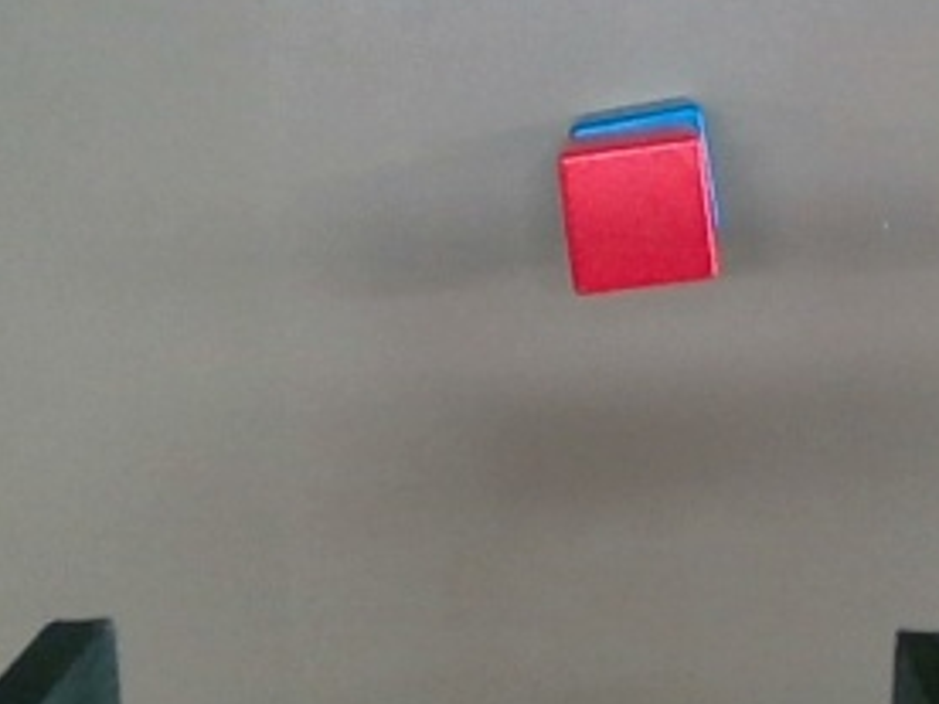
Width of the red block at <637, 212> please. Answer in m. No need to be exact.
around 0.05 m
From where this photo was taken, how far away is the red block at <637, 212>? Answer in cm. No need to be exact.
around 45 cm
